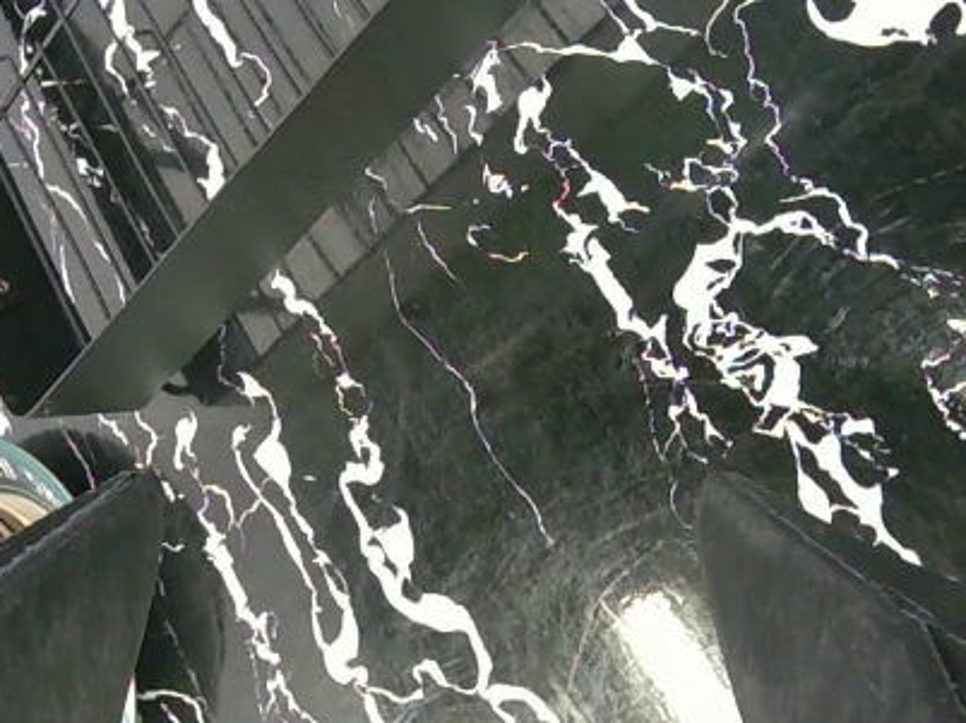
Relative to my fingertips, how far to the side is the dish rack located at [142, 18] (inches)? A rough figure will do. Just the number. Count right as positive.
-5
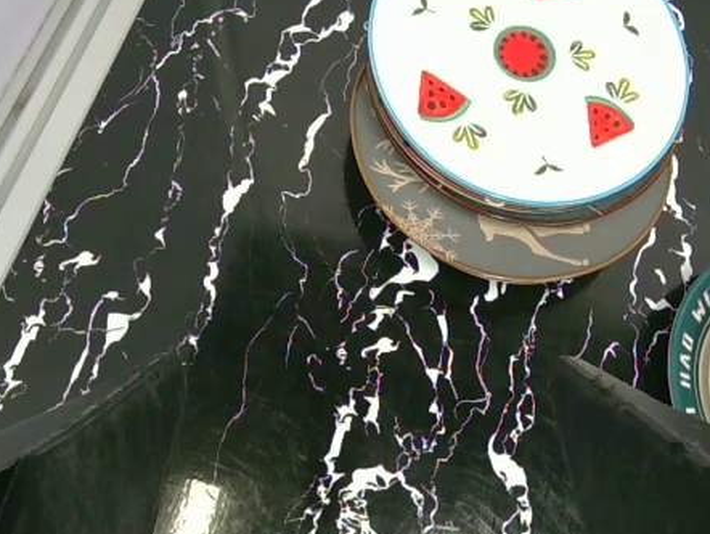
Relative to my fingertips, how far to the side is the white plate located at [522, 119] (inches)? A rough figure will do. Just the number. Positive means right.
+3
